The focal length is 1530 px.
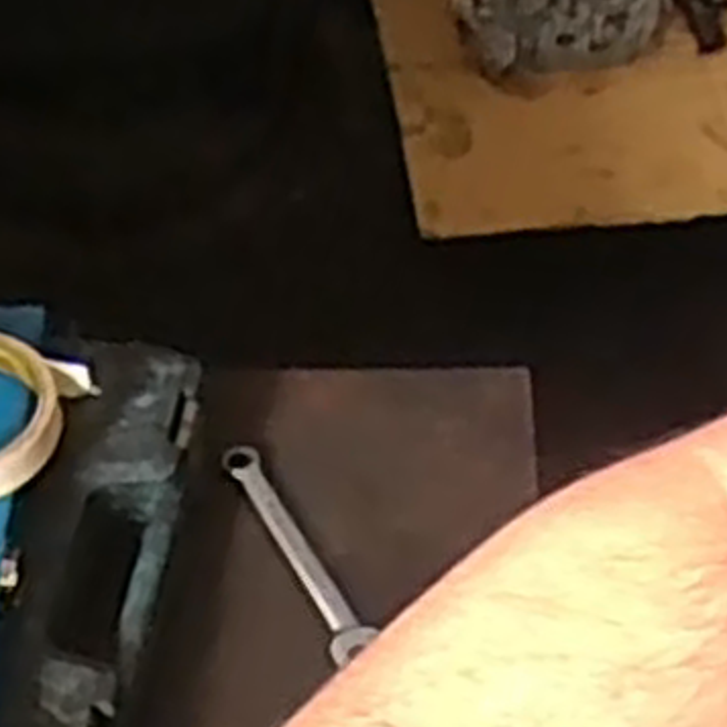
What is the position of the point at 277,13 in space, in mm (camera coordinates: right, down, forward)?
(-133, -548, 2412)

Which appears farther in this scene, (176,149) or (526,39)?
(176,149)

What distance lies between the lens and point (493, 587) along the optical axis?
12.44 inches

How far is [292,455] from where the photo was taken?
80.5 centimetres

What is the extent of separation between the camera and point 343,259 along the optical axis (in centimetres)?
218.4

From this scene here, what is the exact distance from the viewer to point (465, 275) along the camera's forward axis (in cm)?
230.0

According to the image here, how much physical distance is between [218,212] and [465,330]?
450 mm

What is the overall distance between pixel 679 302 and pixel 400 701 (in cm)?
213.6

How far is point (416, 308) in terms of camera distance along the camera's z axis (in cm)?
227.7

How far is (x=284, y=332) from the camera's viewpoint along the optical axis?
224.1cm

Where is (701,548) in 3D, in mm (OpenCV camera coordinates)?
(71, 39, 318)

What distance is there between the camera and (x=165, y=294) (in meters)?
2.18

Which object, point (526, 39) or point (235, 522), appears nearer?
point (235, 522)

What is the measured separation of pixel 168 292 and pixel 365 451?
140.8cm

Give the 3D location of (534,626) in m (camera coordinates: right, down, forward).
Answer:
(0.034, 0.053, 0.305)

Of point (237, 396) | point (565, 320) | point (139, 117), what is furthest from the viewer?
point (565, 320)

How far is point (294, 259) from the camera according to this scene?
7.085 feet

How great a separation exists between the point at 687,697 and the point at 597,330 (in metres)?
2.13

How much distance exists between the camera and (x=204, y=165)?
6.856 feet

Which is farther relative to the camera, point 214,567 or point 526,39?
point 526,39

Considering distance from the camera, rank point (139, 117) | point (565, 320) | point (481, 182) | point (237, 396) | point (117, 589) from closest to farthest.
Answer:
point (117, 589)
point (237, 396)
point (481, 182)
point (139, 117)
point (565, 320)

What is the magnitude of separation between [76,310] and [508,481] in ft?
4.85

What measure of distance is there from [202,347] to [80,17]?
49.1cm
